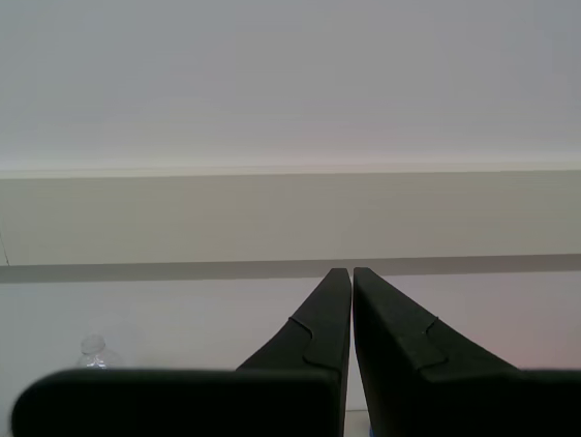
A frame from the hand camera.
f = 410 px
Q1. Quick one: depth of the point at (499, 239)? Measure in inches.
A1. 18.5 inches.

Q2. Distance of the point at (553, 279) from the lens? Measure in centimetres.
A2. 48.9 centimetres.

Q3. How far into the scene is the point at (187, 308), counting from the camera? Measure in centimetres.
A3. 52.5 centimetres.

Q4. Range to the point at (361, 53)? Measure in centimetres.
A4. 42.3 centimetres.

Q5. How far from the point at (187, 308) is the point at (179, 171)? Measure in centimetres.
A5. 17.9 centimetres.

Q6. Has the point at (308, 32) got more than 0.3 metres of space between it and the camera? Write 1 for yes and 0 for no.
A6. 1

